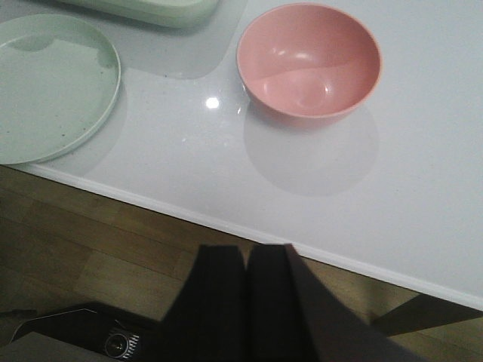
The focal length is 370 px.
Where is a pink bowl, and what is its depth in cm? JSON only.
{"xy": [309, 59], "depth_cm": 38.9}
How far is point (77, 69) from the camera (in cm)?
40.6
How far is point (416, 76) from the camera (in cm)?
40.8
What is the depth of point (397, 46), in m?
0.43
